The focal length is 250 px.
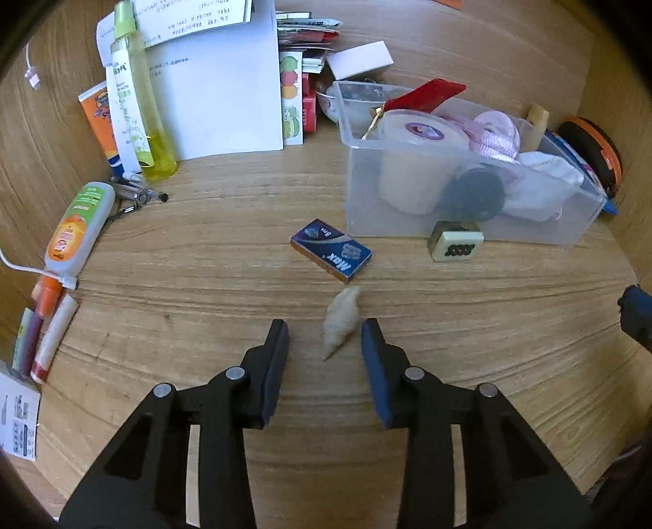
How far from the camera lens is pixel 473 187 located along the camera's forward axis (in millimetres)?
131

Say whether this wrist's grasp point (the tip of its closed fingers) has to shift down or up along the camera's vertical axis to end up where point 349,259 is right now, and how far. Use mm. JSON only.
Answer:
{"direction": "up", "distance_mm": 37}

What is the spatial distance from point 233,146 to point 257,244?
0.494 ft

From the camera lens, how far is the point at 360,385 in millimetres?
112

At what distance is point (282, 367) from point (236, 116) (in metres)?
0.24

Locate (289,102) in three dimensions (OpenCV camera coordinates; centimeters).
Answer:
(-3.8, -16.6, 21.8)

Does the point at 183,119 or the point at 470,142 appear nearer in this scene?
the point at 470,142

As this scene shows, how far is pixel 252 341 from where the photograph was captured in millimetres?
125

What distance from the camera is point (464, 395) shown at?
65mm

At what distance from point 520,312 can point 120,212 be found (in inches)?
13.99

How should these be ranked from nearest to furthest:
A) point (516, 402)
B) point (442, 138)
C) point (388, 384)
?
1. point (388, 384)
2. point (516, 402)
3. point (442, 138)

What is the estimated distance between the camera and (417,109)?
0.538 ft

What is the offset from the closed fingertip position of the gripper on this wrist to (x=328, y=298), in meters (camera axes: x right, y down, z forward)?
(0.002, -0.015, 0.013)

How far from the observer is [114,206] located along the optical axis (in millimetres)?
188

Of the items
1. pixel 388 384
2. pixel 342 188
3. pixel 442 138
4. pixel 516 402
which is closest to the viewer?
pixel 388 384

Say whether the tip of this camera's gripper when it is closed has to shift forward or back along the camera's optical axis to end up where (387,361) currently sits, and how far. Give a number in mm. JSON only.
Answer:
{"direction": "back", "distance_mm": 48}

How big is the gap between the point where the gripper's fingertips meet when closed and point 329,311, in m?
0.01

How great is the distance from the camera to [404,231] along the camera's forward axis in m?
0.17

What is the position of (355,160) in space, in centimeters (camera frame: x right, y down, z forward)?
(1.5, -5.3, 12.0)

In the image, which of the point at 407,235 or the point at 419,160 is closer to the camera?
the point at 419,160

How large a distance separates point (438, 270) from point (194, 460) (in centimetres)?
18.4

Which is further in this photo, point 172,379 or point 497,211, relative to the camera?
point 497,211

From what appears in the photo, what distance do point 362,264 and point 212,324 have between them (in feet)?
0.32

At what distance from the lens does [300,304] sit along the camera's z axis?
5.51 inches

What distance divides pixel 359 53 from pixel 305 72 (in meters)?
0.07

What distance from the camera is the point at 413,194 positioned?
5.45 inches

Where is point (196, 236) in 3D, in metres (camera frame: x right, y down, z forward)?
(-0.098, -0.020, 0.170)
